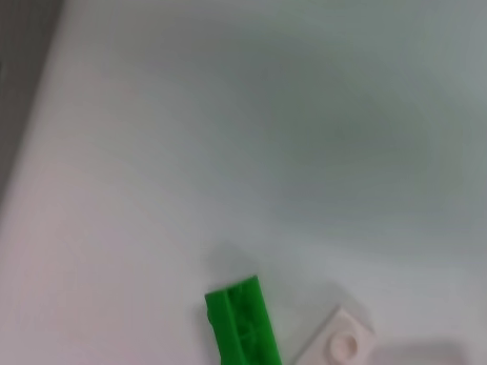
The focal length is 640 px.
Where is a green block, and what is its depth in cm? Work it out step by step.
Position in the image: (238, 317)
Endpoints: (215, 335), (269, 319)
Span in the image = √((269 − 215)² + (335 − 319)²) = 56 px
True span ≈ 1.7 cm
Depth = focal length × true span ÷ span in the image = 640 × 1.7 ÷ 56 = 19.4 cm
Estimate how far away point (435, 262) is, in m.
0.211
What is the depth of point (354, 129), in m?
0.218
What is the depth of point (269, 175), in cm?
21.5
